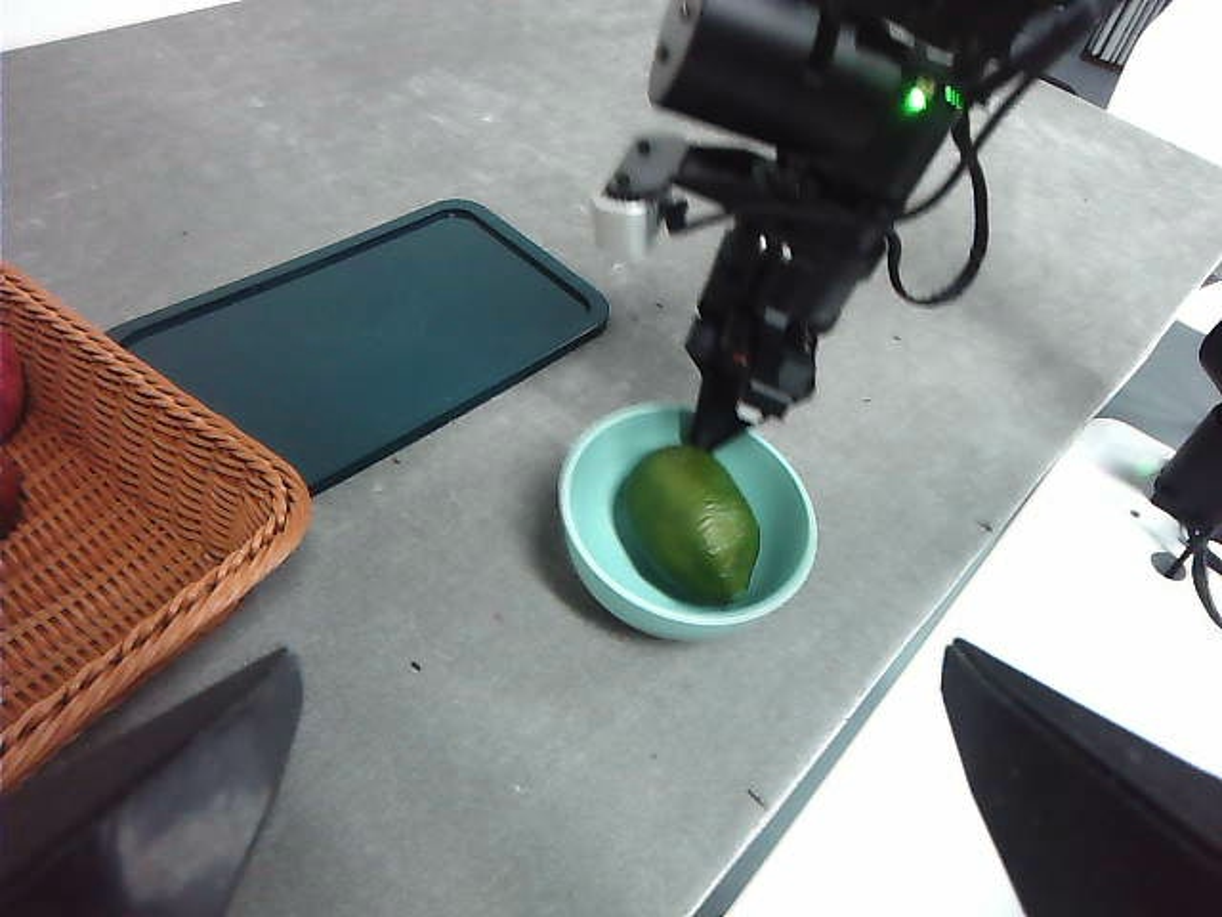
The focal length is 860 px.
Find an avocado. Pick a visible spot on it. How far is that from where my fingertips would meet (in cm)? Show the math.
Where the fingertips would meet: at (632, 668), depth ≈ 12.3 cm
Avocado: at (690, 524), depth ≈ 41.2 cm
Ahead = object depth - fingertip depth = 41.2 - 12.3 = 28.9 cm
Right of the fingertips ≈ 3.0 cm
Down from the fingertips ≈ 0.1 cm
Straight-line distance = √(ahead² + right² + down²) = √(28.9² + 3.0² + 0.1²) = 29.1 cm
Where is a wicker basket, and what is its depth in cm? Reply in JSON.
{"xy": [159, 514], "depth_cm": 41.8}
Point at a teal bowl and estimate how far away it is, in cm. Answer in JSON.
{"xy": [608, 449], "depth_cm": 44.3}
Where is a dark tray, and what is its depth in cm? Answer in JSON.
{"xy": [358, 344], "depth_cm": 51.6}
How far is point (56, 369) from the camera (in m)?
0.425
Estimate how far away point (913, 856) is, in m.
0.363
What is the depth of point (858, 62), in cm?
31.3
